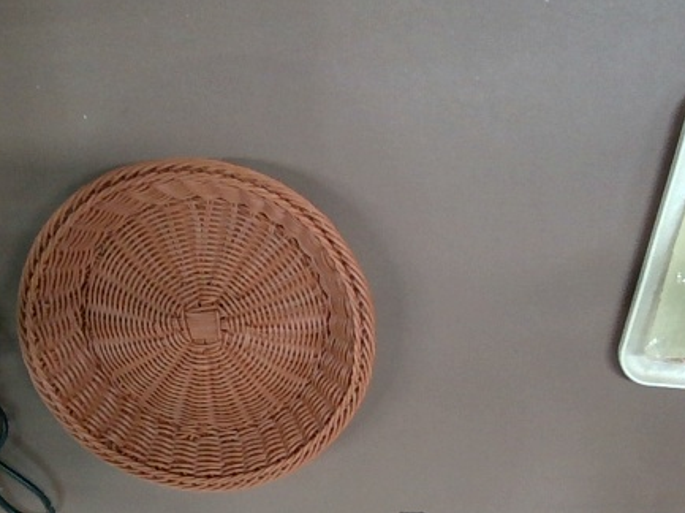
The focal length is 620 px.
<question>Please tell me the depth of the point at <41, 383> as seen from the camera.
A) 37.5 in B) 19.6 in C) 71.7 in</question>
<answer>B)</answer>
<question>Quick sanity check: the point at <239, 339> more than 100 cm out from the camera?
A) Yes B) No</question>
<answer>B)</answer>
